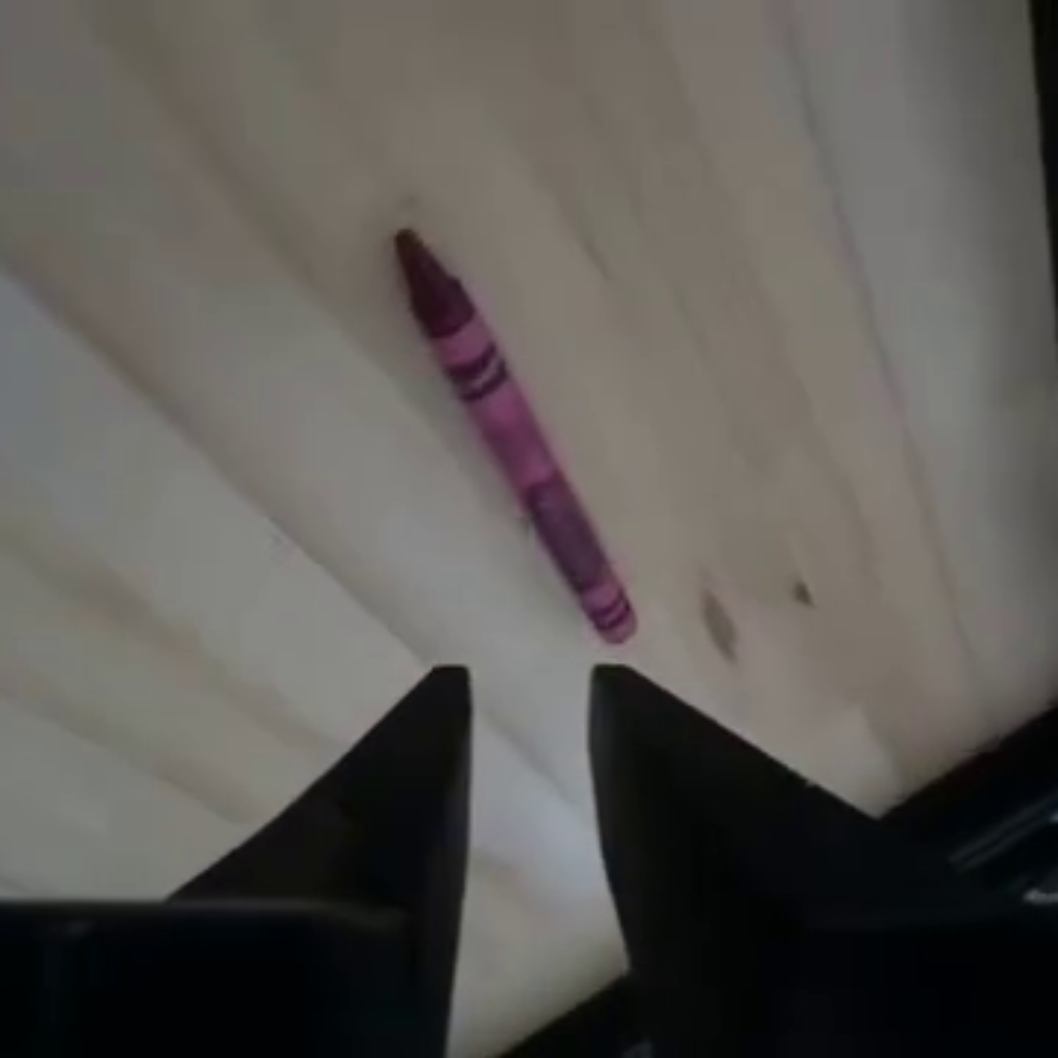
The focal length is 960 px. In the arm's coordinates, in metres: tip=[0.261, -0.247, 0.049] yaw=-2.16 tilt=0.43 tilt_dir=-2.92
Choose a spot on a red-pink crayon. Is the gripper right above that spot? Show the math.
Red-pink crayon: at (512, 436)
Spot straight below the gripper: (405, 453)
Offset right in the picture ≈ 0.018 m
Offset up in the picture ≈ 0.000 m
Picture right, in the arm's axes = (cos(yaw), sin(yaw)) = (cos(-2.16), sin(-2.16)) = (-0.556, -0.831)
Picture up, in the arm's axes = (-sin(yaw), cos(yaw)) = (0.831, -0.556)
Move = offset right × picture right + offset up × picture up = 0.018 × (-0.556, -0.831) + 0.000 × (0.831, -0.556) = (-0.010, -0.015) m
New position = tip + move = (0.261, -0.247) + (-0.010, -0.015) = (0.251, -0.262) m
Distance to move = √((-0.010)² + (-0.015)²) = 0.018 m
Lined up (within 0.02 m)? 0.018 < 0.02, so yes
